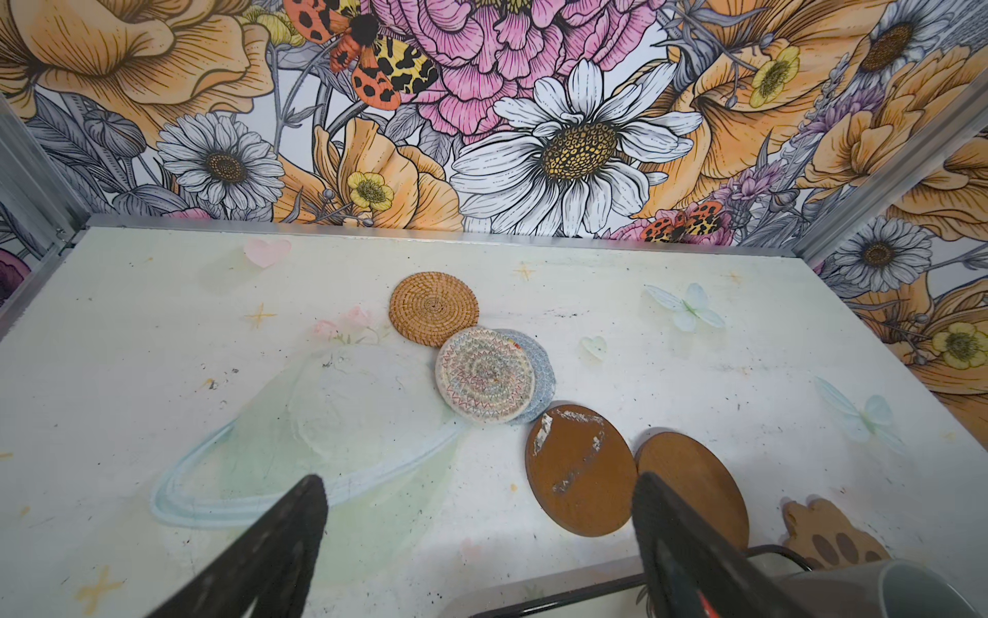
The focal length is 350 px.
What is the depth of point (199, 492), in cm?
27.1
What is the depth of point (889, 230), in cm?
60.2
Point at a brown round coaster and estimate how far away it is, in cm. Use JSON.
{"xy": [578, 453], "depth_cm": 33.8}
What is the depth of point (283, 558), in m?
0.08
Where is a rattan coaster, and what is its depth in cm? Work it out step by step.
Position in the image: (485, 376)
Edge pixels: (437, 359), (533, 392)
Span in the image = √((533 - 437)² + (392 - 359)²) = 102 px
Physical span ≈ 10.6 cm
Depth = focal length × physical span / span in the image = 350 × 10.6 / 102 = 36.4 cm
